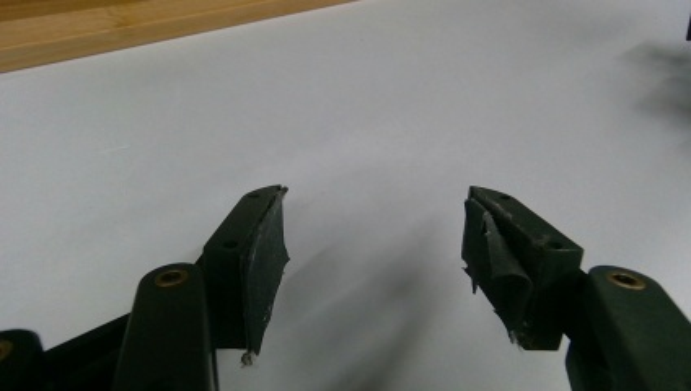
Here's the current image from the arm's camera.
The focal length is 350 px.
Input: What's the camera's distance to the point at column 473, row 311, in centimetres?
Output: Its depth is about 11.6 centimetres.
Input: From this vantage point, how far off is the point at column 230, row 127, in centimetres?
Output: It's roughly 14.6 centimetres from the lens.
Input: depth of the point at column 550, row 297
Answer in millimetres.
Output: Approximately 69 millimetres.
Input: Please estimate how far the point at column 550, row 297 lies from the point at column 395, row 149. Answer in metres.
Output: Estimated: 0.096 metres.
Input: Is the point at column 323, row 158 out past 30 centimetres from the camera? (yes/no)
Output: No.
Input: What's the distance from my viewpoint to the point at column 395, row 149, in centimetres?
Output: Close to 15.4 centimetres.
